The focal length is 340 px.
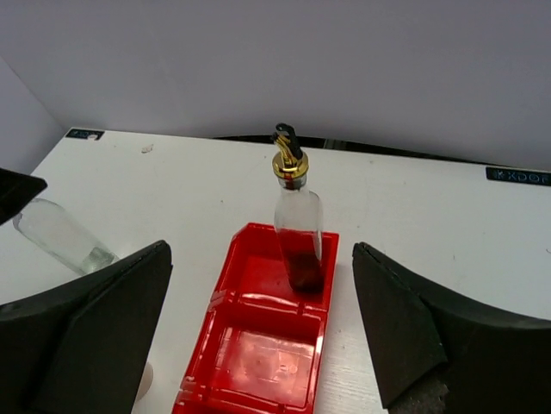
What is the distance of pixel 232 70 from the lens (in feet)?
2.15

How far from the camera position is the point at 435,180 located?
0.62 metres

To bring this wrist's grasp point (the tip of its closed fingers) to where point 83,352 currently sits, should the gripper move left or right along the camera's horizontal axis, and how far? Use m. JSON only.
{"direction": "left", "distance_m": 0.041}

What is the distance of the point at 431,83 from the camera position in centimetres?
55.6

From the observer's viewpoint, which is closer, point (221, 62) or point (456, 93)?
point (456, 93)

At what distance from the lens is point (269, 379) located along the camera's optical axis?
45.8 cm

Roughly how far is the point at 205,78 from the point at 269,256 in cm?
38.9

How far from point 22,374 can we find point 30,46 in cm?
88.8

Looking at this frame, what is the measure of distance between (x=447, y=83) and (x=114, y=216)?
0.66 metres

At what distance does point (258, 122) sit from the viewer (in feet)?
2.46

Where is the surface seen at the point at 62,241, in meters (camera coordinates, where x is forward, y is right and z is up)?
(0.460, -0.294, -0.041)

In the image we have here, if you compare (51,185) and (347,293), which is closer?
(347,293)

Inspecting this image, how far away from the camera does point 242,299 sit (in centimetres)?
45.3

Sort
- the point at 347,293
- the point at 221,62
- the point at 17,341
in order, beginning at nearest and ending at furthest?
the point at 17,341 < the point at 347,293 < the point at 221,62

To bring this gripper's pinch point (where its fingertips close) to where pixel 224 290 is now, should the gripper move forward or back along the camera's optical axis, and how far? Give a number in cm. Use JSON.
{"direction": "forward", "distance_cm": 31.9}

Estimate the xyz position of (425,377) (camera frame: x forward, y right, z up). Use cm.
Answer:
(7.7, 3.5, -3.8)

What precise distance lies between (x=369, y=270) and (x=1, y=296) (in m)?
0.73

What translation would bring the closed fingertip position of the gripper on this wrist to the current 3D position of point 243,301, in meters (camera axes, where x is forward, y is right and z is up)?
(0.301, -0.037, -0.103)

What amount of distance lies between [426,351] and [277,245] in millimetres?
463

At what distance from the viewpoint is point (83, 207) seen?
27.84 inches

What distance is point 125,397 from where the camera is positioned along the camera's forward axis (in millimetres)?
106

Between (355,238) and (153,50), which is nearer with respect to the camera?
(355,238)

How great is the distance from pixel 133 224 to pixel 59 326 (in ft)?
2.07

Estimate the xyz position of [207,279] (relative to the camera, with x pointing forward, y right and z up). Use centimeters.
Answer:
(56.6, -11.4, -11.2)

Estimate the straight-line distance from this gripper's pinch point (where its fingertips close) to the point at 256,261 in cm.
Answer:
42.6

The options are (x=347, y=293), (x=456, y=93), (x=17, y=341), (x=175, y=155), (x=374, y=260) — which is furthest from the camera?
(x=175, y=155)

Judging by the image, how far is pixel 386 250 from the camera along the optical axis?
0.55m
